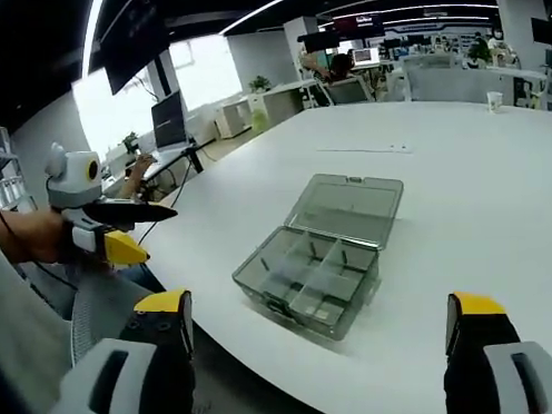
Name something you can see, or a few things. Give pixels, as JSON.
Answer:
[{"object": "table", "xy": [516, 198]}, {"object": "open compartment box", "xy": [318, 257]}]

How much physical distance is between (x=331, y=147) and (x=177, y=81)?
176.56 inches

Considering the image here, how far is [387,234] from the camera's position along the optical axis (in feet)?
0.915

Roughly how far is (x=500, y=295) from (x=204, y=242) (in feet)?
1.737

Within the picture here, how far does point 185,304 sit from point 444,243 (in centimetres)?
33.5

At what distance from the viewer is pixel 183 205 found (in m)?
0.709

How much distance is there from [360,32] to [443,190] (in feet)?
9.488

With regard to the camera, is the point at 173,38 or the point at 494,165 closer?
the point at 494,165

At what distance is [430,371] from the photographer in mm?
153

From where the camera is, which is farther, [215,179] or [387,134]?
[215,179]

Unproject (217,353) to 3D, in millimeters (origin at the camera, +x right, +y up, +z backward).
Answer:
(-91, -208, -282)

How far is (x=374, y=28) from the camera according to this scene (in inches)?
81.74

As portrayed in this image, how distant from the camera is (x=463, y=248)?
250 millimetres

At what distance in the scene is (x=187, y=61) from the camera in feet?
12.820

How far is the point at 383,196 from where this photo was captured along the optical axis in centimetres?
32.5

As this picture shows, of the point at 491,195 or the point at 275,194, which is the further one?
the point at 275,194

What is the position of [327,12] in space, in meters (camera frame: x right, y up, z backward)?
(1.099, 4.888, -4.311)

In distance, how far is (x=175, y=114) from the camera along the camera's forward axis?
89.5 cm
